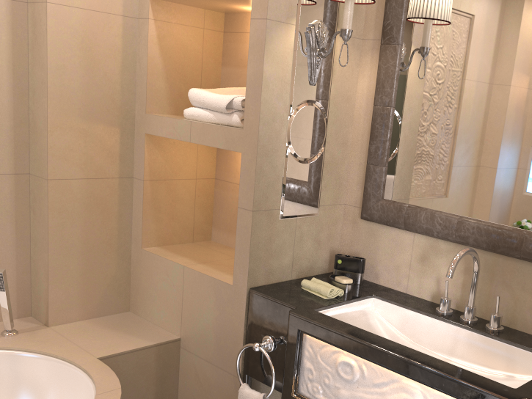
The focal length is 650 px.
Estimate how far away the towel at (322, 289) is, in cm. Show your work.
Opposite edges: (302, 279), (341, 296)
Actual span ≈ 15.4 cm
Span in the image = √((341 - 302)² + (296 - 279)²) = 43 px
Depth = focal length × actual span / span in the image = 650 × 15.4 / 43 = 232.8 cm
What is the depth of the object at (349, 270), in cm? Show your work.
Opposite edges: (333, 267), (364, 272)
Actual span ≈ 12.0 cm
Span in the image = √((364 - 333)² + (272 - 267)²) = 31 px
Depth = focal length × actual span / span in the image = 650 × 12.0 / 31 = 251.6 cm
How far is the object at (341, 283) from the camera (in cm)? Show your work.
Opposite edges: (330, 275), (350, 290)
Actual span ≈ 9.3 cm
Span in the image = √((350 - 330)² + (290 - 275)²) = 25 px
Depth = focal length × actual span / span in the image = 650 × 9.3 / 25 = 241.8 cm
